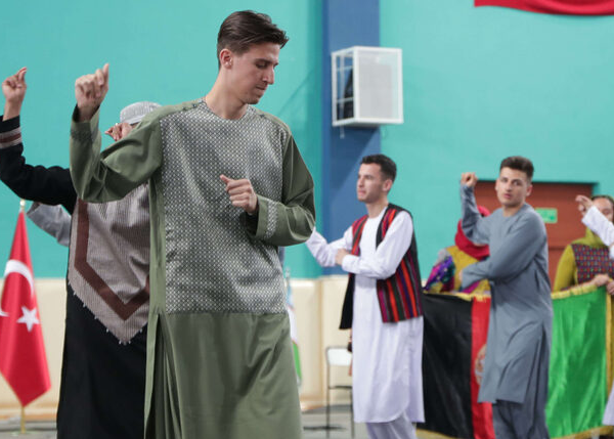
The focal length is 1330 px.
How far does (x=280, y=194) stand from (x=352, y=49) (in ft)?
28.2

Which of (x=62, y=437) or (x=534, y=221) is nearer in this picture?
(x=62, y=437)

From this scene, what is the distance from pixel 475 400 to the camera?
7219mm

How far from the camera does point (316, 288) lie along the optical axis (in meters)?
12.3

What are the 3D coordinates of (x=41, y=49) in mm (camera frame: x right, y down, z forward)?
(-2292, -1469, 11621)

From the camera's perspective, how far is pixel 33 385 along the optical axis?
9.69m

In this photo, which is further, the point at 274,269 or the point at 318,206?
the point at 318,206

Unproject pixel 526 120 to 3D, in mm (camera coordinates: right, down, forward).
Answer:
(2214, -1002, 13330)

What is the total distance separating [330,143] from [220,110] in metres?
8.80

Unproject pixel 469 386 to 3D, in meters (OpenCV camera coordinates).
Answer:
(0.89, 0.92, 7.28)

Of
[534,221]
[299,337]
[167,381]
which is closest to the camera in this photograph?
[167,381]

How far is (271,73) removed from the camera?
3610 mm

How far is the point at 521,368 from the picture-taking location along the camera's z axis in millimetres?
6202

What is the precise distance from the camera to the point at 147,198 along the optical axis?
4.20 m

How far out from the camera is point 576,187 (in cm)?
1362

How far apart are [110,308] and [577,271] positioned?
4.06 metres

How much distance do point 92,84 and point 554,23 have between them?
425 inches

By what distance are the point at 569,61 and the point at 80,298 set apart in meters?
10.2

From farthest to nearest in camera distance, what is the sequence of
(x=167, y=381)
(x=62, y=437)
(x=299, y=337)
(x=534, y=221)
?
(x=299, y=337), (x=534, y=221), (x=62, y=437), (x=167, y=381)

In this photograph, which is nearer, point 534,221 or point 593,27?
point 534,221

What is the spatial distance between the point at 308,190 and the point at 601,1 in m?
10.6

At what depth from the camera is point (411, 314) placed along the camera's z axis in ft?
19.9

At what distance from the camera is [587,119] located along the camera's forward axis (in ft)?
44.7
